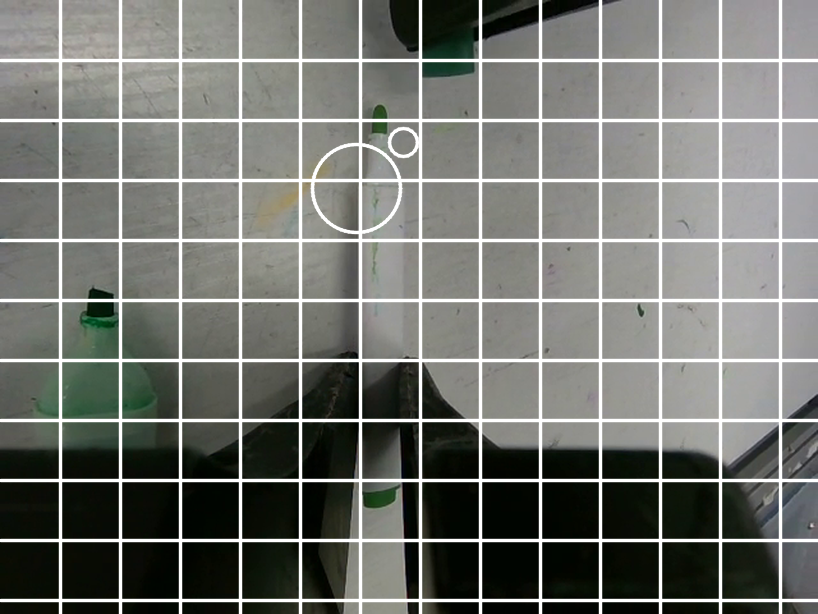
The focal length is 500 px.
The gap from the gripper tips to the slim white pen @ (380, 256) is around 3.4 centimeters.
